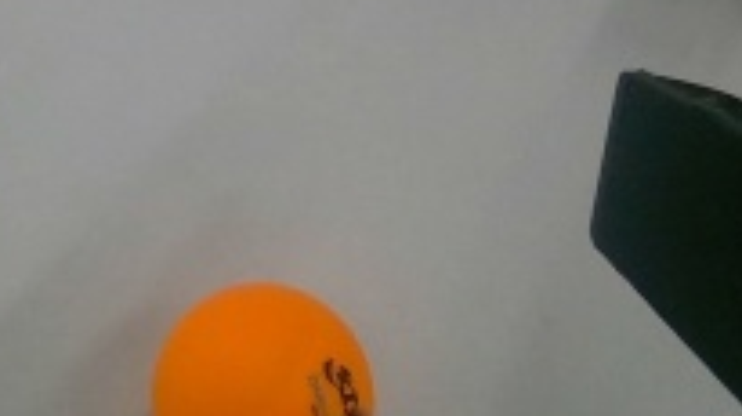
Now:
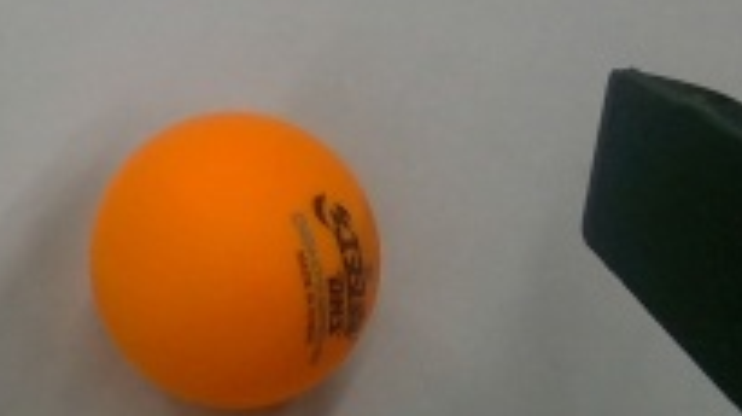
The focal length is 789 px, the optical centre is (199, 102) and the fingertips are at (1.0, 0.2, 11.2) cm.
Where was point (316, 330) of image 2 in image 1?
out of view
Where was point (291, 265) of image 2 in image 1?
[305, 412]
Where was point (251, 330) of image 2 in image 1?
out of view
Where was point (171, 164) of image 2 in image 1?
[216, 326]
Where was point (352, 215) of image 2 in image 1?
[353, 373]
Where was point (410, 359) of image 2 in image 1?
out of view
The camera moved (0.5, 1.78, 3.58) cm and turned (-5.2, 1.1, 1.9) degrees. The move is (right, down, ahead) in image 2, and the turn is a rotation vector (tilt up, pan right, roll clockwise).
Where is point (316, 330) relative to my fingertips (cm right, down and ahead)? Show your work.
Match in image 1: out of view, so can't triangulate
Estimated depth ~ 9.4 cm
Right of the camera = (x - centre x) * depth / focal length = (316 - 199) * 9.4 / 789 = 1.4 cm
Down from the camera = (y - centre y) * depth / focal length = (330 - 102) * 9.4 / 789 = 2.7 cm
Offset = (right, down, depth) - fingertips = (1.4, 2.7, 9.4) - (1.0, 0.2, 11.2) = (0.4, 2.5, -1.8) cm
Would the fingertips close on that exact spot? no
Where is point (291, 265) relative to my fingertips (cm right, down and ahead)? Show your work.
Match in image 1: (305, 412)
Lens distortion: small
Without the rotation = (305, 412) rotated by (5.2, -1.1, -1.9) degrees = (295, 328)
Disparity in y = 328 - 265 = 63 px
Pixels from centre = 328 - 102 = 226 px
Depth = (focal length * move down - pixels from centre * move ahead) / disparity = (789 * 1.78 - 226 * 3.58) / 63 = (1404.42 - 809.08) / 63 = 595.34 / 63 = 9.4 cm
Right of the camera = (x - centre x) * depth / focal length = (291 - 199) * 9.4 / 789 = 1.1 cm
Down from the camera = (y - centre y) * depth / focal length = (265 - 102) * 9.4 / 789 = 1.9 cm
Offset = (right, down, depth) - fingertips = (1.1, 1.9, 9.4) - (1.0, 0.2, 11.2) = (0.1, 1.7, -1.8) cm
Would the fingertips close on that exact spot? maybe
